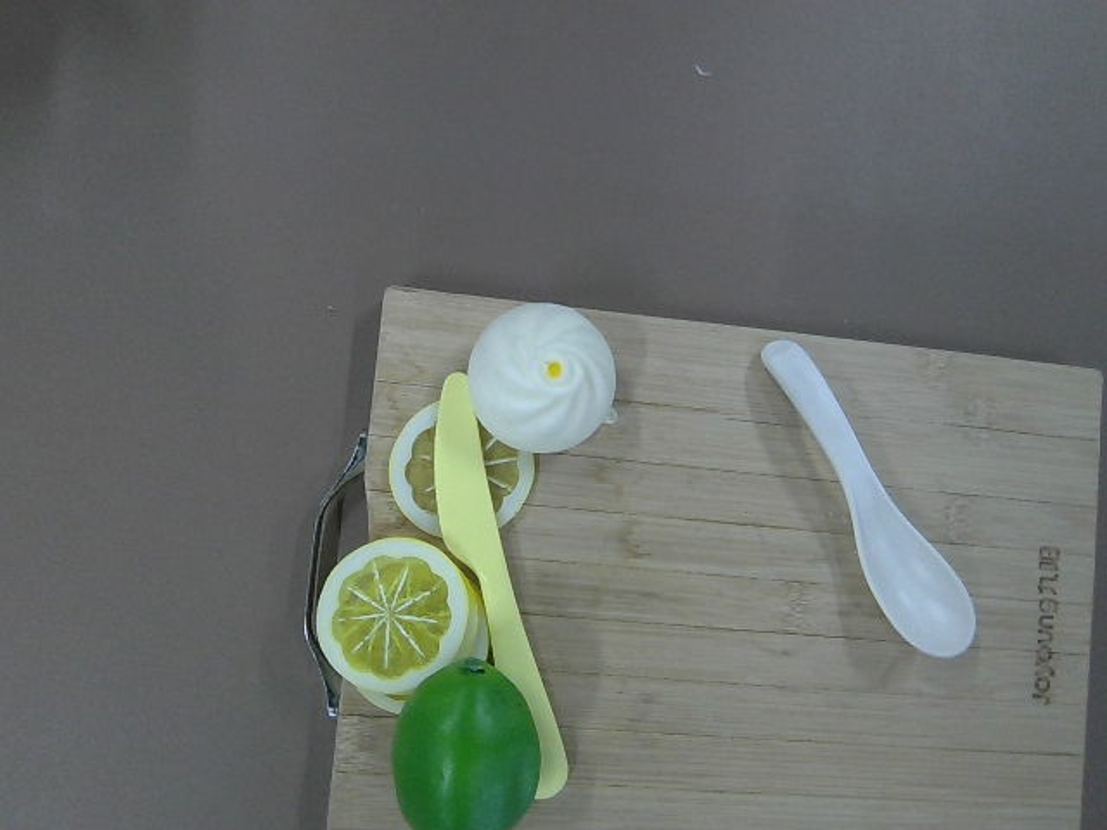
Using the wrist camera's axes, express the position of the cutting board at <692, 694> relative to the bun at <540, 379> as left/right, up/down and forward/back distances.
Answer:
6.4 cm to the right, then 13.2 cm down, then 4.0 cm forward
With the gripper camera view in mind, would the bun at <540, 379> be narrower than 10 cm?
Answer:
Yep
